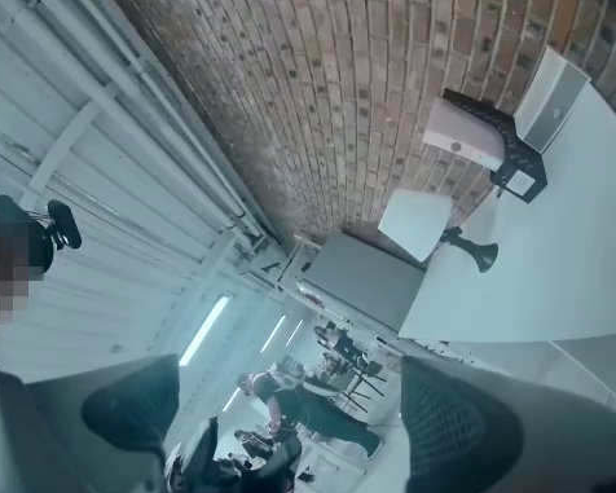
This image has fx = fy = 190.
measured depth of the spot at column 190, row 157 ... 1.25 meters
the spot at column 102, row 260 depth value ... 1.15 meters
the lamp near column 426, row 224 camera range ... 0.50 meters
closer one (the spot at column 249, row 282, the spot at column 322, row 426) ... The spot at column 322, row 426
camera depth of the spot at column 441, row 137 ... 0.41 meters
the spot at column 275, row 218 distance to camera ... 2.33 meters
